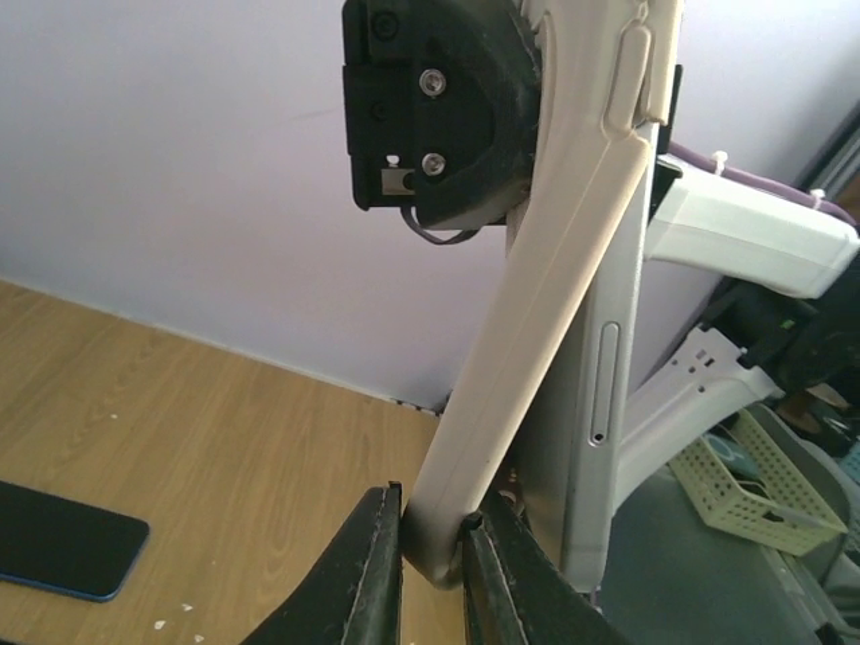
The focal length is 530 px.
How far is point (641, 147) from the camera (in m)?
0.067
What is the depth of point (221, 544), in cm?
46.9
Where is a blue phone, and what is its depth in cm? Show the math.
Pixel: (67, 547)
Edges: (53, 591), (76, 501)
Apparent size = sqrt((76 - 53)**2 + (591 - 501)**2) = 93 px
Real size ~ 7.2 cm
Depth = focal length * real size / apparent size = 530 * 7.2 / 93 = 41.0 cm
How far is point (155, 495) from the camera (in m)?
0.482
